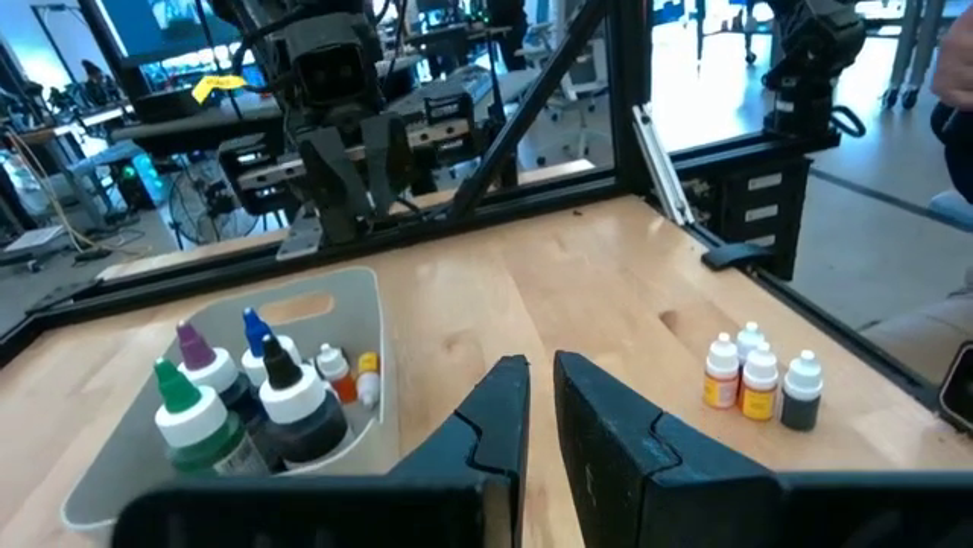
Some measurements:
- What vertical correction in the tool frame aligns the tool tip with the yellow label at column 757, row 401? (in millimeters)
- 105 millimeters down
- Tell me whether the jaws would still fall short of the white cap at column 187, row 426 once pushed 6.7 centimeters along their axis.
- yes
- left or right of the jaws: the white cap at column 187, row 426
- left
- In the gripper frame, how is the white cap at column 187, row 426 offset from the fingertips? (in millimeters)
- 149 millimeters left, 84 millimeters down and 89 millimeters forward
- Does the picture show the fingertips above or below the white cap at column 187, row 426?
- above
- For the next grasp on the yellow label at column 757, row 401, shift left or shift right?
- right
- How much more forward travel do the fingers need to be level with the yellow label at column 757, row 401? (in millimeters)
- roughly 143 millimeters
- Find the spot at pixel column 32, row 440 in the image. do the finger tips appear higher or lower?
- higher
